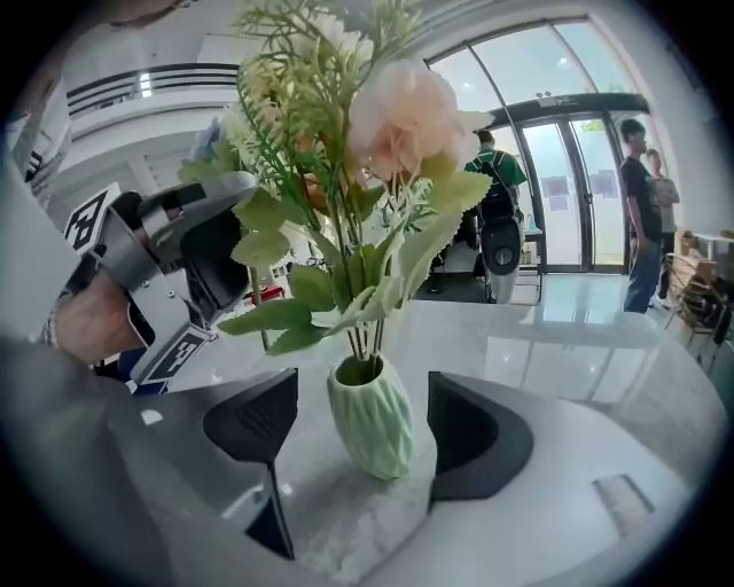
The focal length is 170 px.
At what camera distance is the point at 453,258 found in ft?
9.013

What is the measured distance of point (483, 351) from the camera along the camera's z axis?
0.237m

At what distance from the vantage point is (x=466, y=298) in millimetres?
2067

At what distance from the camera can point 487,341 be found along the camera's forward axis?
25.5cm

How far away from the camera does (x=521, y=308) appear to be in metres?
0.300

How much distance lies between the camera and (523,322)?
0.259 meters

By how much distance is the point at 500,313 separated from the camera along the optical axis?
31.2cm

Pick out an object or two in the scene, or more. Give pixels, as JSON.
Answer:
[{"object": "pale green ribbed vase", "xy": [374, 415]}]
